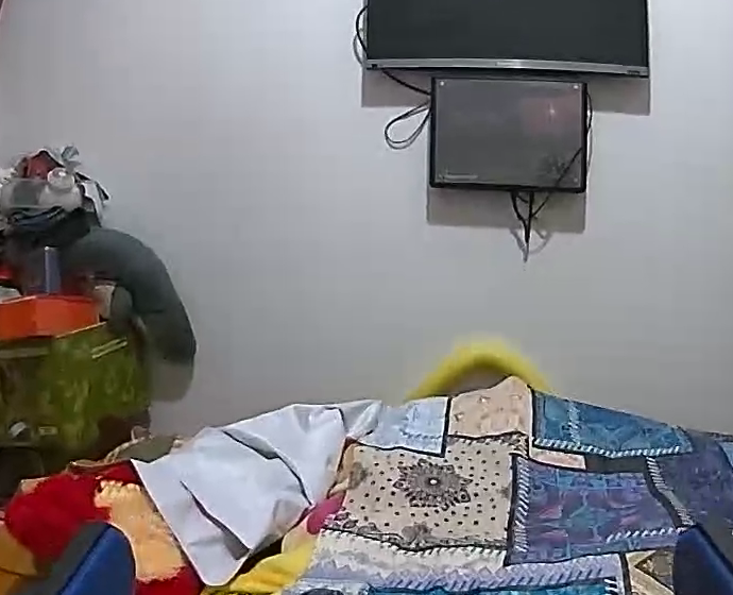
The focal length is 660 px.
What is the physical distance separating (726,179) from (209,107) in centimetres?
147.8

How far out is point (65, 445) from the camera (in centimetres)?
154.9

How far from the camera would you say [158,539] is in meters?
0.696

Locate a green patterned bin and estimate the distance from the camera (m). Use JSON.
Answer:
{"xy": [52, 381], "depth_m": 1.528}

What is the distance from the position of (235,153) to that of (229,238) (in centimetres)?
24.9

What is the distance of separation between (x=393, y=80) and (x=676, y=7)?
0.818 meters

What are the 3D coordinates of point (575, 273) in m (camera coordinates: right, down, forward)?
(0.560, -0.069, 1.696)

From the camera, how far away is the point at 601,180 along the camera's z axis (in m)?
1.643

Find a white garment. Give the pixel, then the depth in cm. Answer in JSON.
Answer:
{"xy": [243, 488], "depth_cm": 84.0}

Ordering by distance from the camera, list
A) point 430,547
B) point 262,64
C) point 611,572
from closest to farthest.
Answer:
point 611,572
point 430,547
point 262,64

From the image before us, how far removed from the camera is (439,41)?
162.5 centimetres

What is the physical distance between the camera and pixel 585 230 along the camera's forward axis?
5.489ft

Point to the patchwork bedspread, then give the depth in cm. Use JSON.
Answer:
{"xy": [636, 509], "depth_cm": 74.6}

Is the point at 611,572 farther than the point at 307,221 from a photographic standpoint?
No

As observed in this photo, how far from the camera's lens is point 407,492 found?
0.849 metres

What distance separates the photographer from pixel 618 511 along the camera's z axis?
0.774m

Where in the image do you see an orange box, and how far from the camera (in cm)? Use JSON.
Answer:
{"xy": [44, 315], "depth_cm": 149.5}

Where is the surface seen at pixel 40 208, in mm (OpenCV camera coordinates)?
(-913, -259, 1661)

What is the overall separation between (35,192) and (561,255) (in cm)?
147.6

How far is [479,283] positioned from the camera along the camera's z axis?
1.758 m
